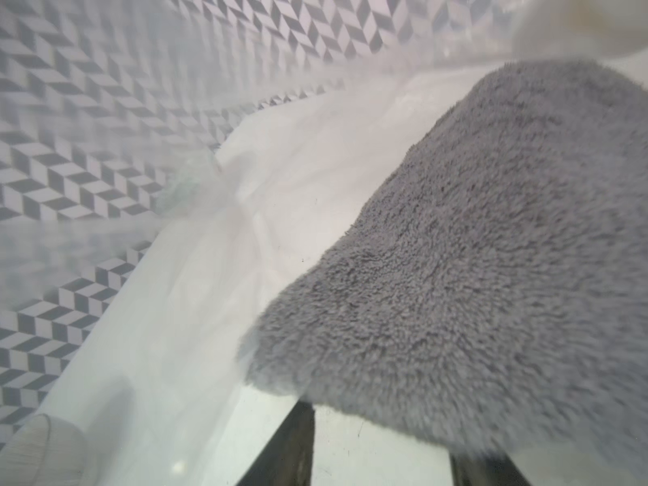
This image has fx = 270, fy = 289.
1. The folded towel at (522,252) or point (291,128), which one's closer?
The folded towel at (522,252)
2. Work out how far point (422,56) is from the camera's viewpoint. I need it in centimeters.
35.6 cm
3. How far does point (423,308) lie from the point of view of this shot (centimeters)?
7.3 cm
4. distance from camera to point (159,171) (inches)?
23.1 in
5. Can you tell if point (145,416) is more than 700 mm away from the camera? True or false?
False
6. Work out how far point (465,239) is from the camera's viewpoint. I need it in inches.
2.9 in
